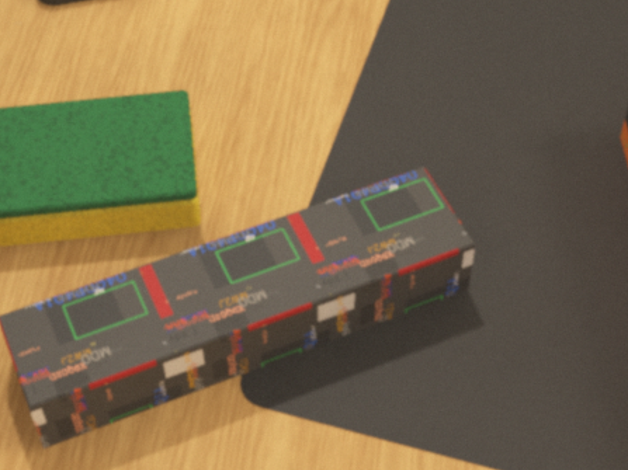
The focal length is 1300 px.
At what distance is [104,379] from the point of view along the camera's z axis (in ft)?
1.68

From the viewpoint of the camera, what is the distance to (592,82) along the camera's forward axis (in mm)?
656

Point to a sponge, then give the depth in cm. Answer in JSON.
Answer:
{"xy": [86, 169], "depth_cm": 59.0}

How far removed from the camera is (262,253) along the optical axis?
0.55 m

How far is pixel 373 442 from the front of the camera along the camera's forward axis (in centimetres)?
53.3

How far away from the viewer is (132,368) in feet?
1.69

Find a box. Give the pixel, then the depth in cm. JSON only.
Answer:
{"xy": [235, 305], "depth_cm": 53.3}

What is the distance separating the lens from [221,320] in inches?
20.82

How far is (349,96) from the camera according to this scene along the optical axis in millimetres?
653

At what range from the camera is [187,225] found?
1.964 feet
